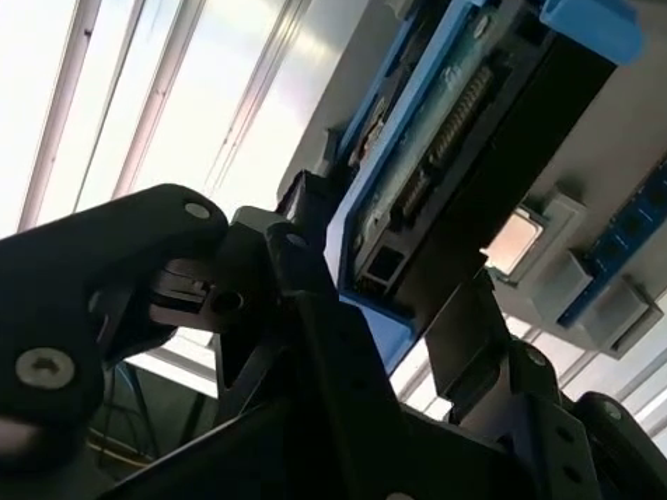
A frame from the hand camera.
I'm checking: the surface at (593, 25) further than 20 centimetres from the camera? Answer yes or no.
no
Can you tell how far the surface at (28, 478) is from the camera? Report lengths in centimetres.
Approximately 6.1 centimetres.
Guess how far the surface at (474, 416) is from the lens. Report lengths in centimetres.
11.1 centimetres or so.
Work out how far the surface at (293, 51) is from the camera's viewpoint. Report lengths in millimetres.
About 254 millimetres.
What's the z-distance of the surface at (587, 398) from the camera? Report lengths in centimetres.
Somewhere near 11.4 centimetres.
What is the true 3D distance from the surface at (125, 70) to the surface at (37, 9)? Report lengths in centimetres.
Approximately 4.3 centimetres.
